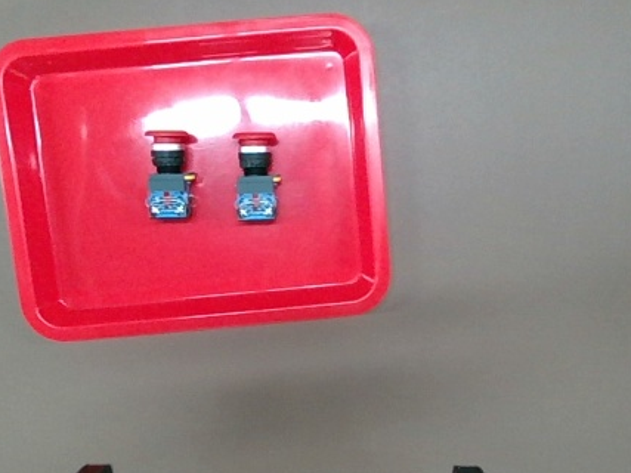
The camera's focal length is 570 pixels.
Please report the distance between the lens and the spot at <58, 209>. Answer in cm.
53.1 cm

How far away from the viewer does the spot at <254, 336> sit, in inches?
21.4 in

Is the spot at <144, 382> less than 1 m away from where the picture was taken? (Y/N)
Y

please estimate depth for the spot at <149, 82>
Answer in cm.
52.4 cm

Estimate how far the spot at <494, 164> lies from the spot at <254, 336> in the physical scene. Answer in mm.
277 mm

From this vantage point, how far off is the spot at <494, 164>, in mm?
537 mm

